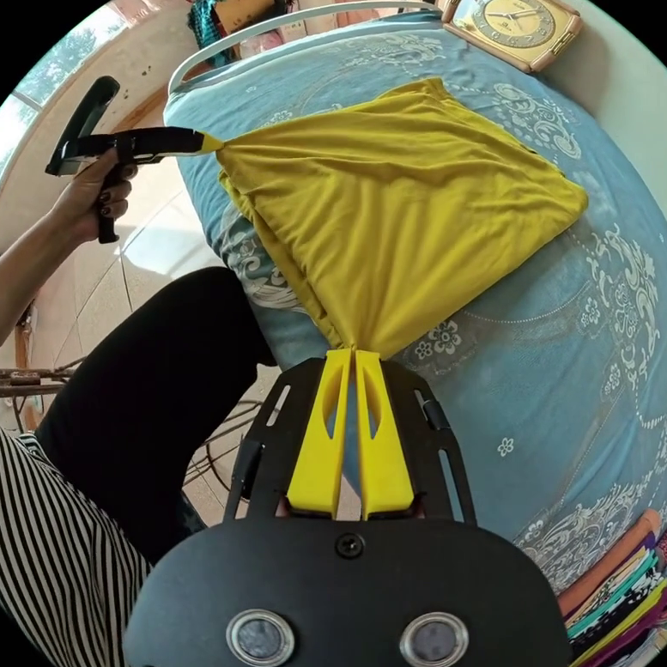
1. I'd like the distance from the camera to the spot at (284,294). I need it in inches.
12.3
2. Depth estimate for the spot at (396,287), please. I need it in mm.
272
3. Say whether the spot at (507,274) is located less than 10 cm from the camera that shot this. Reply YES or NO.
NO.
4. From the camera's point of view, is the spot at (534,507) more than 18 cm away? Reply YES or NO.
YES.
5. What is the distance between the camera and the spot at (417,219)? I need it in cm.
28.4
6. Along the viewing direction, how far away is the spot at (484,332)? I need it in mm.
283
